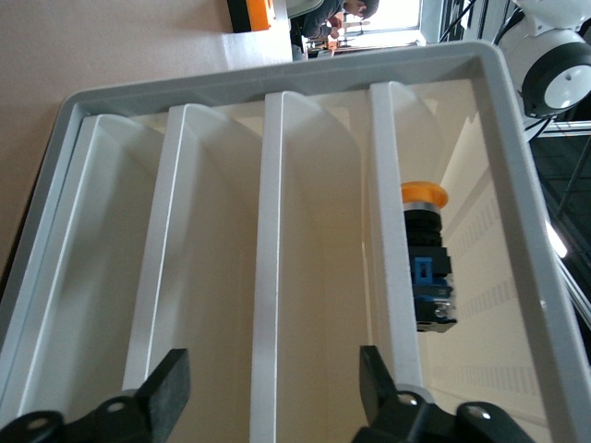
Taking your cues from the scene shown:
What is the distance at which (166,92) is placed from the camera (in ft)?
0.782

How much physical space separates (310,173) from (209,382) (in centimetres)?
17.2

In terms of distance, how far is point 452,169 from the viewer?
265 mm

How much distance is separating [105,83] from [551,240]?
33.0 centimetres

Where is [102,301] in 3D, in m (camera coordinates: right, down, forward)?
(-0.130, 0.050, 0.237)

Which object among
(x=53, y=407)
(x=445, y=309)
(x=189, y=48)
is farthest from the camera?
(x=189, y=48)

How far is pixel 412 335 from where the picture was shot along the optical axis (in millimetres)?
163

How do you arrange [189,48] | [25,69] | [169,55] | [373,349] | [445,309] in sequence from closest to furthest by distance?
[373,349], [445,309], [25,69], [169,55], [189,48]

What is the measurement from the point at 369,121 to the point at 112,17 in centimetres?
24.9

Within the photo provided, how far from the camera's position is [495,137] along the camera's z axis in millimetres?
195

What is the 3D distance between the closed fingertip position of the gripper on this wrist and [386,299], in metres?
0.060

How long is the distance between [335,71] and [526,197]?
0.130 meters

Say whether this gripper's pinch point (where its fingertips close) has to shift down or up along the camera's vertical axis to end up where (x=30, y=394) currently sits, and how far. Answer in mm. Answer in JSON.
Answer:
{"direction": "down", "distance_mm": 28}

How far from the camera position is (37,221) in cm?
21.4

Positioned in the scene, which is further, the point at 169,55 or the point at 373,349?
the point at 169,55

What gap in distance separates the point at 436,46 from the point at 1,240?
27.9cm

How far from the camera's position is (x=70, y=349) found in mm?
211

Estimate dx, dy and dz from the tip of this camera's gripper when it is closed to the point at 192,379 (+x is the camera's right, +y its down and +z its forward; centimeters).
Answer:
(-5.4, 3.1, 5.2)

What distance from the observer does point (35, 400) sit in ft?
0.632

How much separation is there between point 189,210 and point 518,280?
0.624 ft

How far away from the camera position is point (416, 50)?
0.707ft

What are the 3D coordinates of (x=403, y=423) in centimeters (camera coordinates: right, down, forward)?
(2.9, 5.4, 9.8)

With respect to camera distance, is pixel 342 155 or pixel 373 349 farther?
pixel 342 155

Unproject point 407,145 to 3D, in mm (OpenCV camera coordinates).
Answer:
(78, -57, 254)

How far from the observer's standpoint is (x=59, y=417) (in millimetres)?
104

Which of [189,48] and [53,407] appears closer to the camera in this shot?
[53,407]

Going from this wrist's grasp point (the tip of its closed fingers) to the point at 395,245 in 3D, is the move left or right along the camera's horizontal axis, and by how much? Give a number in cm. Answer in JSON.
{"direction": "right", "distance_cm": 5.9}
